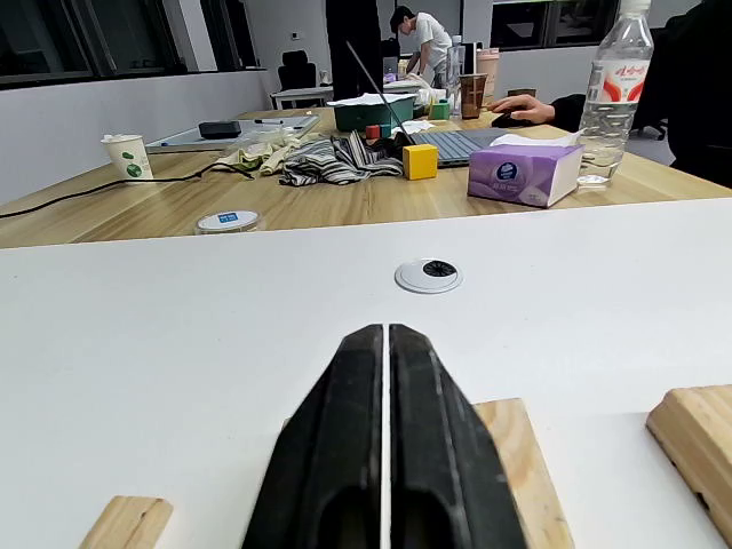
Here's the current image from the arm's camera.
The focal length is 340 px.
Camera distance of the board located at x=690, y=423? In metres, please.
0.148 metres

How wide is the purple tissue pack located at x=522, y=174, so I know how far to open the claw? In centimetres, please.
7.2 centimetres

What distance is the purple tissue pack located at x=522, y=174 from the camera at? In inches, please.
17.1 inches

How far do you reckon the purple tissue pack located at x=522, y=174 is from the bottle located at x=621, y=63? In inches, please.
6.9 inches

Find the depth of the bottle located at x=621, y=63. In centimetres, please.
42.0 centimetres

